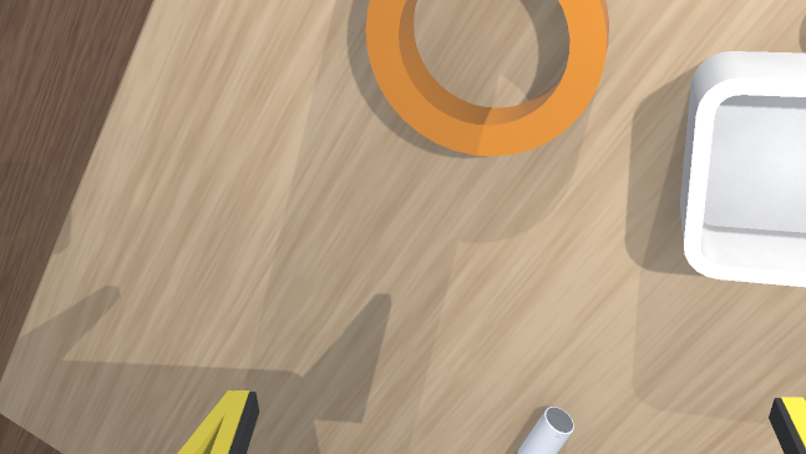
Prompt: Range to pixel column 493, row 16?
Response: Approx. 0.343 m.

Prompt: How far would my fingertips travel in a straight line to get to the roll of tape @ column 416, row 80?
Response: Approx. 0.213 m.

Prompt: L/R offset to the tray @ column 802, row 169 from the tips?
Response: Right: 0.141 m.

